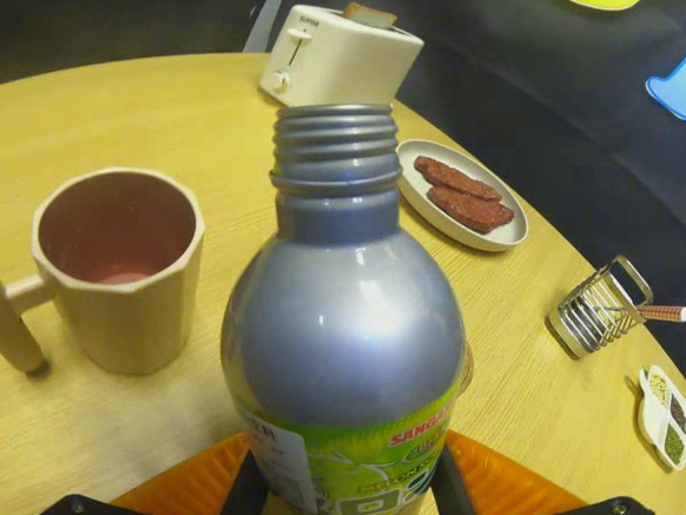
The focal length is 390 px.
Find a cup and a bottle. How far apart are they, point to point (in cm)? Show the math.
Cup: pixel (117, 224), depth ≈ 19.6 cm
Bottle: pixel (342, 332), depth ≈ 7.5 cm
Gap across the image ≈ 14.8 cm
Depth gap = 19.6 - 7.5 = 12.1 cm
Straight-line distance = √(gap across the image² + depth gap²) = √(14.8² + 12.1²) = 19.1 cm
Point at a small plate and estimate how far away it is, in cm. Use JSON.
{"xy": [510, 232], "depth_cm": 43.9}
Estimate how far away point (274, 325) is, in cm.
7.8
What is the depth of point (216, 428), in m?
0.204
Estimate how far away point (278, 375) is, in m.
0.077
